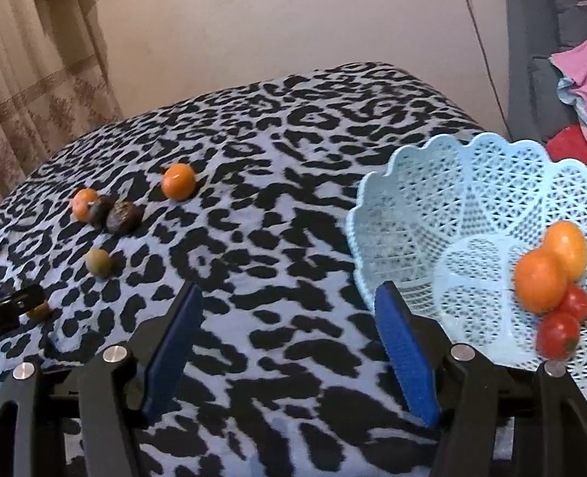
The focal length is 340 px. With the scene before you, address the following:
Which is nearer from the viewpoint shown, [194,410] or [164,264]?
[194,410]

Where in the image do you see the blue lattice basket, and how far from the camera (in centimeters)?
(403, 222), 22.0 centimeters

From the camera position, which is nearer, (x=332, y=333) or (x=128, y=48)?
(x=332, y=333)

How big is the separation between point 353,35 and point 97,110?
109.9 cm

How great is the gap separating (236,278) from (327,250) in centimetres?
7.1

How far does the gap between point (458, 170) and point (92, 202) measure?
0.36m

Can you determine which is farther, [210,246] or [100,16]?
[100,16]

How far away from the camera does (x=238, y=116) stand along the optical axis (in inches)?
18.80

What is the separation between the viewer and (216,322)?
224mm

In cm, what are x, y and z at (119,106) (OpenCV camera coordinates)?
(-77.9, -57.2, 125.8)

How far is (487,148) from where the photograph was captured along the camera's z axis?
0.745 ft

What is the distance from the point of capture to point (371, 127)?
37.0 cm

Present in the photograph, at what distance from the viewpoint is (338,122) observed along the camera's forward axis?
1.284 ft

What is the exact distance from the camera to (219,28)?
1.05 metres

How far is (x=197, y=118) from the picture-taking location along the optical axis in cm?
51.3

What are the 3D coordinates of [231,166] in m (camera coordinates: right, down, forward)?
(-0.070, -0.080, 0.364)

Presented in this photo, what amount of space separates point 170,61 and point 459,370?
1.39m

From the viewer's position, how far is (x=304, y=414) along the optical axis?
0.543 ft
